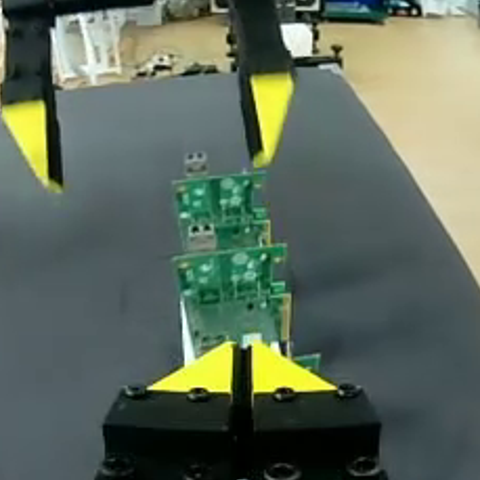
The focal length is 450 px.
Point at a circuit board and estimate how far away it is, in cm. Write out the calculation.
Location: (219, 210)
Opposite edges: (179, 217), (264, 207)
Size in the image = √((264 − 179)² + (217 − 207)²) = 86 px
Physical size ≈ 6.3 cm
Depth = focal length × physical size / size in the image = 450 × 6.3 / 86 = 33.0 cm
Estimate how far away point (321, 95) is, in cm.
75.1
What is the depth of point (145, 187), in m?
0.553
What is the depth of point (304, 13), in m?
3.372
